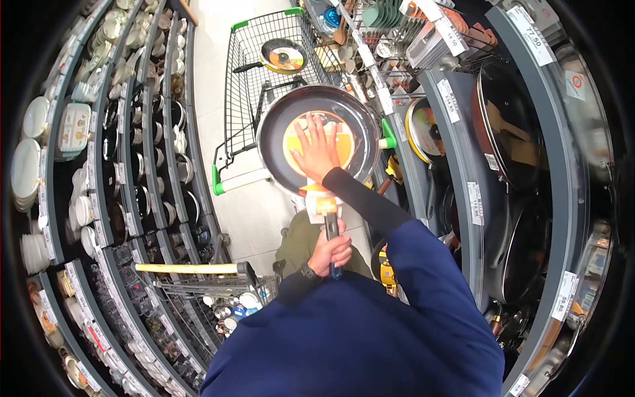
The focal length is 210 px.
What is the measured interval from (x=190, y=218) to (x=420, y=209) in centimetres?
135.1

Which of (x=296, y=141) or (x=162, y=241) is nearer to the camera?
(x=296, y=141)

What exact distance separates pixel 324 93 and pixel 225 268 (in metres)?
0.541

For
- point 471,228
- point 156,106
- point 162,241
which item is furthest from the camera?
point 156,106

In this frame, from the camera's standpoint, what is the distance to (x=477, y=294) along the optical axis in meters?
0.408

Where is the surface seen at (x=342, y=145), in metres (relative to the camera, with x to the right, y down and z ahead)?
(0.052, -0.154, 0.504)

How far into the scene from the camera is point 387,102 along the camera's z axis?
2.073ft

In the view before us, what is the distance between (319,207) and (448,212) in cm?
47.0

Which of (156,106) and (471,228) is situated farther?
(156,106)

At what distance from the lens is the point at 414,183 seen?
64.8cm

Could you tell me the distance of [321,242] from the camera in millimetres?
437

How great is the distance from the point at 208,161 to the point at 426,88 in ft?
5.120

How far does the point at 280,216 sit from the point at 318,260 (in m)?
1.107

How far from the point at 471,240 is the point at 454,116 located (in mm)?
297

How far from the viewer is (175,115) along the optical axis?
1132 mm

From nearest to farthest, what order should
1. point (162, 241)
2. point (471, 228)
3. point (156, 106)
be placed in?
point (471, 228) < point (162, 241) < point (156, 106)

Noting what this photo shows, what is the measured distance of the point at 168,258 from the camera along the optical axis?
2.707ft

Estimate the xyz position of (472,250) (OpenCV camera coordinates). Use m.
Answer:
(0.373, 0.109, 0.399)

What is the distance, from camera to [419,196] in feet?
2.124

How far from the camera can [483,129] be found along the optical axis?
29.5 centimetres

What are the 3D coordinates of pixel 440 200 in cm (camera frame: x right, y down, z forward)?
(44.1, -2.2, 67.6)

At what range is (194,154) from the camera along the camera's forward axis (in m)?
1.306
